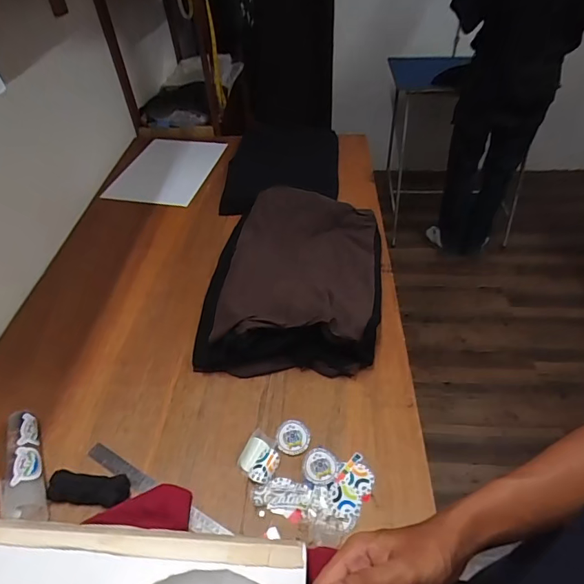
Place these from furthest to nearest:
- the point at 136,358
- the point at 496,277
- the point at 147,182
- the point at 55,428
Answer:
the point at 496,277, the point at 147,182, the point at 136,358, the point at 55,428

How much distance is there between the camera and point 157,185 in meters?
1.567

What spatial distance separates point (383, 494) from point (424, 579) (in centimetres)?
40.5

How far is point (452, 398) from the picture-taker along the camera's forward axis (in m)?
1.716

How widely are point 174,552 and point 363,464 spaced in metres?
0.353

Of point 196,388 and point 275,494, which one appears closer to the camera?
point 275,494

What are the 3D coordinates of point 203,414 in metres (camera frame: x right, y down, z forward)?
(-0.168, 0.233, 0.823)

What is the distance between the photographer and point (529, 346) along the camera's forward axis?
189.9cm

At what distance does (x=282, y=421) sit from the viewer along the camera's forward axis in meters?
0.803

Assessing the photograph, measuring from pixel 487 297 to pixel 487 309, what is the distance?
9.4cm

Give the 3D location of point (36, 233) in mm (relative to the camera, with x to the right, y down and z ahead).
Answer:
(-748, -172, 1270)

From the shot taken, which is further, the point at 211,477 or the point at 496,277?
the point at 496,277

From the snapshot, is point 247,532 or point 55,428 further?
point 55,428

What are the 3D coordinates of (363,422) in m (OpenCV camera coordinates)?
(0.132, 0.241, 0.801)

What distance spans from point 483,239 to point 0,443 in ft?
7.888

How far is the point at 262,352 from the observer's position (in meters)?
0.870

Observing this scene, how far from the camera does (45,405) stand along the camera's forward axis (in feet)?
2.818

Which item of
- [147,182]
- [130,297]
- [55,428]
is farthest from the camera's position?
[147,182]

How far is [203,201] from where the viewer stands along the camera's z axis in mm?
1287

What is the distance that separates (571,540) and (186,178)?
148.8 centimetres

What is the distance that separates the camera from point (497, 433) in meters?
1.616

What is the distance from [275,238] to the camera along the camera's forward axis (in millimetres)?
1078

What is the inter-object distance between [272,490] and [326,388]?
0.724 feet
